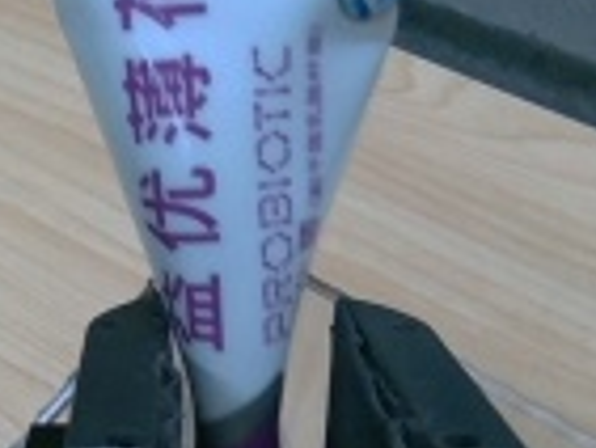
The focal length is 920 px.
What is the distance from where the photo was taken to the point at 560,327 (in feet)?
0.896

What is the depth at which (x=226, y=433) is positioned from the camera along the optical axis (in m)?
0.087

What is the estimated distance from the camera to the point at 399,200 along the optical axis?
0.297 meters

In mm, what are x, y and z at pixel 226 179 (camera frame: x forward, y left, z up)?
(76, 6, 4)

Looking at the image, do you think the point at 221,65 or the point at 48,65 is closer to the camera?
the point at 221,65

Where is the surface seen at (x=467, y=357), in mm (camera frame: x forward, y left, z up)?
(263, -46, -38)

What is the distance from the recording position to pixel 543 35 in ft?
4.322

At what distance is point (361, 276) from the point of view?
0.277 m

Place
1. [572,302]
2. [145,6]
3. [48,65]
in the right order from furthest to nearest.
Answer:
[48,65] → [572,302] → [145,6]

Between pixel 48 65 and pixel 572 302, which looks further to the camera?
pixel 48 65

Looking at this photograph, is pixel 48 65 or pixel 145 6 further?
pixel 48 65

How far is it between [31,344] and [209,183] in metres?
0.185

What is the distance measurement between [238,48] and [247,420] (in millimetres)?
36

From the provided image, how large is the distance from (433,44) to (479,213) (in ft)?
3.355

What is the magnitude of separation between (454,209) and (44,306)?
0.428ft

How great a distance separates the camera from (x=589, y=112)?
1234mm

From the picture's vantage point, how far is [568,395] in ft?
0.849

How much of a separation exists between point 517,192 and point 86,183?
136mm

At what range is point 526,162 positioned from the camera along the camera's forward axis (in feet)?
1.030

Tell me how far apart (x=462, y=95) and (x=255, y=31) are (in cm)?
26.7

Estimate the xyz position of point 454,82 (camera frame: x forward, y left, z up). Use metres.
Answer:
(0.334, -0.052, 0.048)

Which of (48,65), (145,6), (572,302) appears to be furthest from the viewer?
(48,65)

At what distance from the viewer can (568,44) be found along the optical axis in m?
1.310
